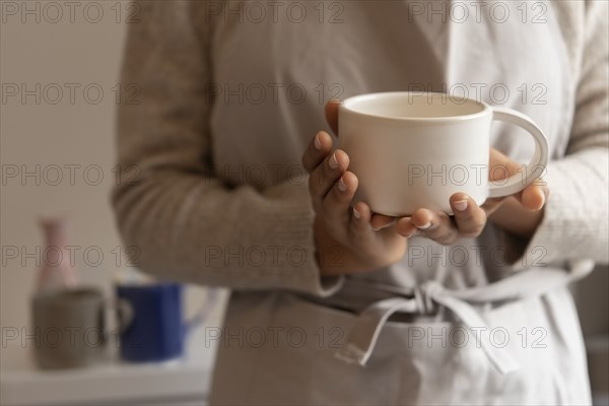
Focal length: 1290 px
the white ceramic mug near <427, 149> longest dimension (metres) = 0.130
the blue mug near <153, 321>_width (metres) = 0.103
